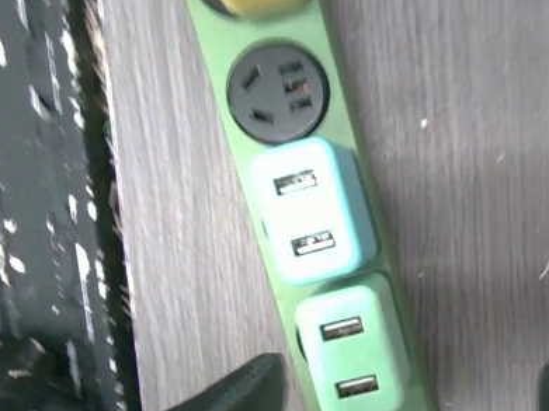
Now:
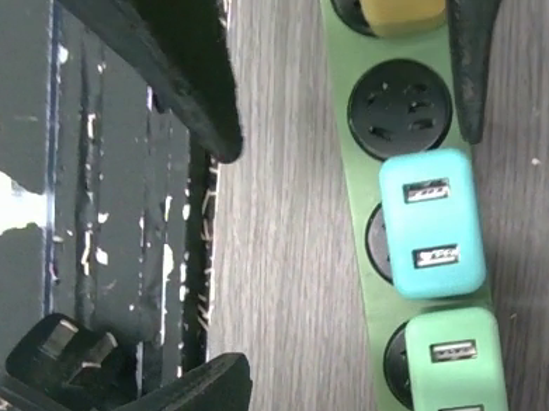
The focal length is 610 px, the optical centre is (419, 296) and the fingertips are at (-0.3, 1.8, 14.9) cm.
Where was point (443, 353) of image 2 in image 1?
[332, 332]
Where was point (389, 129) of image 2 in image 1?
[269, 112]
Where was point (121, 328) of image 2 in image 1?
[48, 331]
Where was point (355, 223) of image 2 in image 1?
[251, 207]
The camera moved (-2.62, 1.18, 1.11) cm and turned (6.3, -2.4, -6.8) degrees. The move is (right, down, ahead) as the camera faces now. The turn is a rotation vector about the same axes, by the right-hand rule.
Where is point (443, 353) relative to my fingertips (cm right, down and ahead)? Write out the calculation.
In image 1: (332, 332)
Lens distortion: small
Corrected for the turn = (332, 332) rotated by (-6.3, 2.4, 6.8) degrees = (349, 390)
Disparity in x = 349 - 443 = -94 px
Pixels from centre = 349 - 419 = -70 px
Depth = (focal length * move right - pixels from centre * move ahead) / disparity = (610 * (-2.62) - (-70) * 1.11) / (-94) = (-1598.2 - (-77.7)) / (-94) = -1520.5 / (-94) = 16.2 cm
Right of the camera = (x - centre x) * depth / focal length = (443 - 419) * 16.2 / 610 = 0.6 cm
Down from the camera = (y - centre y) * depth / focal length = (353 - 296) * 16.2 / 610 = 1.5 cm
From the fingertips = (right, down, depth) - fingertips = (0.6, 1.5, 16.2) - (-0.3, 1.8, 14.9) = (0.9, -0.3, 1.3) cm
Between the fingers? maybe
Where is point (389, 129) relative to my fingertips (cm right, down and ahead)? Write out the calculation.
In image 1: (269, 112)
Lens distortion: small
Corrected for the turn = (269, 112) rotated by (-6.3, 2.4, 6.8) degrees = (318, 170)
Disparity in x = 318 - 389 = -71 px
Pixels from centre = 318 - 419 = -101 px
Depth = (focal length * move right - pixels from centre * move ahead) / disparity = (610 * (-2.62) - (-101) * 1.11) / (-71) = (-1598.2 - (-112.11)) / (-71) = -1486.09 / (-71) = 20.9 cm
Right of the camera = (x - centre x) * depth / focal length = (389 - 419) * 20.9 / 610 = -1.0 cm
Down from the camera = (y - centre y) * depth / focal length = (129 - 296) * 20.9 / 610 = -5.7 cm
From the fingertips = (right, down, depth) - fingertips = (-1.0, -5.7, 20.9) - (-0.3, 1.8, 14.9) = (-0.7, -7.5, 6.0) cm
Between the fingers? no
